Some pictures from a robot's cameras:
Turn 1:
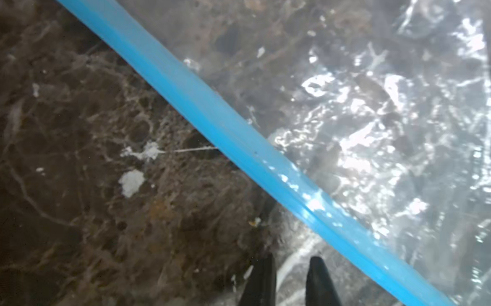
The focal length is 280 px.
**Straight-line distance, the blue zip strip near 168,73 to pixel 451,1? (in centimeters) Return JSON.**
{"estimate_cm": 13.5}

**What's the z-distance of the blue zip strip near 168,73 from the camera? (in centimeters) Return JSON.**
{"estimate_cm": 10.8}

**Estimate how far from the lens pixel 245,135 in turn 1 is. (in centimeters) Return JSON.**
{"estimate_cm": 11.4}

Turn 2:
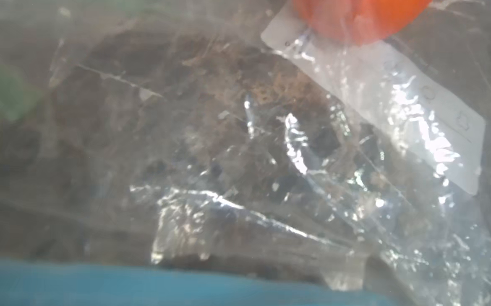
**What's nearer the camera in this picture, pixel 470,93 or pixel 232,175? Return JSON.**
{"estimate": "pixel 232,175"}

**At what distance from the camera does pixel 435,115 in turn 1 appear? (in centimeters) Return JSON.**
{"estimate_cm": 12.2}

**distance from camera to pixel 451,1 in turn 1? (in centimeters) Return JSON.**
{"estimate_cm": 11.6}

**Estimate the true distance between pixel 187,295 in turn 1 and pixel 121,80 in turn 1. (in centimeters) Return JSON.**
{"estimate_cm": 8.1}

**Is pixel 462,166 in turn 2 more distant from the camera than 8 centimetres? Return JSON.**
{"estimate": true}

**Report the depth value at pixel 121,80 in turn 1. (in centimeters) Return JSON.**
{"estimate_cm": 11.0}

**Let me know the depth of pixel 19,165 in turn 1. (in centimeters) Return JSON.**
{"estimate_cm": 11.2}

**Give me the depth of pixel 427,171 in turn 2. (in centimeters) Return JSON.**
{"estimate_cm": 13.6}

